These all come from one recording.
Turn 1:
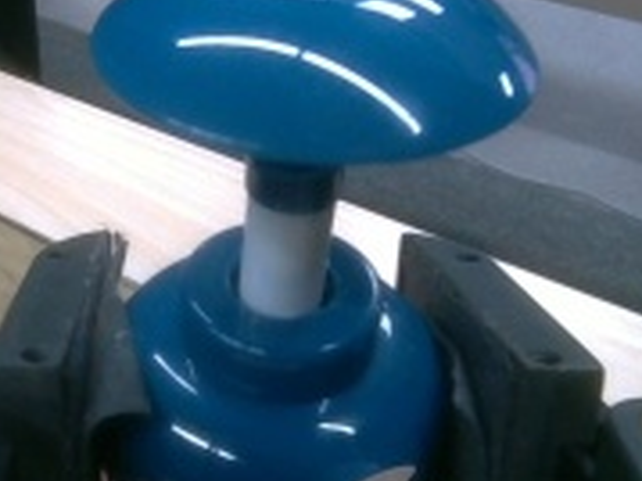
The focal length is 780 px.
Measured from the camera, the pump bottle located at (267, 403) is three inches away.
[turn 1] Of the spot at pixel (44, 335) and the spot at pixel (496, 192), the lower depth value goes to the spot at pixel (44, 335).
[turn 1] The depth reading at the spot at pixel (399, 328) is three inches.
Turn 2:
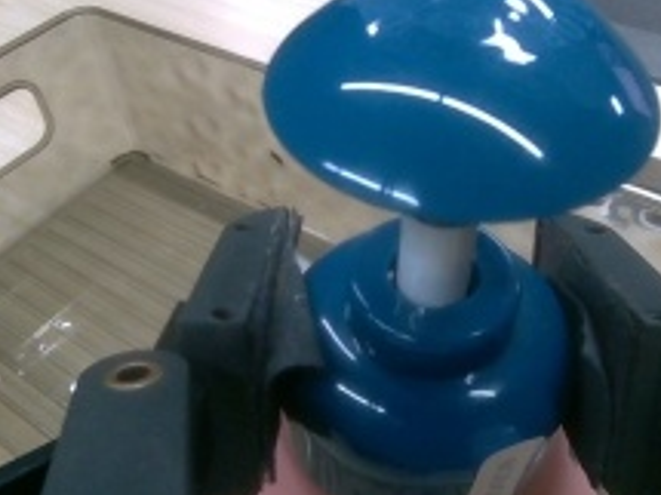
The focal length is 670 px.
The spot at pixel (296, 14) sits seventeen inches from the camera.
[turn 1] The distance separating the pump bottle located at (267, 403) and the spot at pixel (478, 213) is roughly sixty-three inches.
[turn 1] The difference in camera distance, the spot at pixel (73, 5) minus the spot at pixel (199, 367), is eighty-five inches.
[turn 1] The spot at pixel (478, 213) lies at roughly sixty-five inches from the camera.
